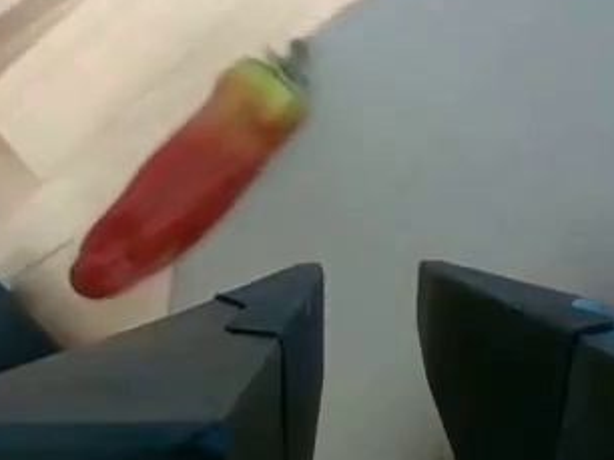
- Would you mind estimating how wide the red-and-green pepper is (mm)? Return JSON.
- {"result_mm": 39}
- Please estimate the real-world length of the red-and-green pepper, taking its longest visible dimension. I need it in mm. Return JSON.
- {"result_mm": 141}
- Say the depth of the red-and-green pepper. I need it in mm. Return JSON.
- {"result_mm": 258}
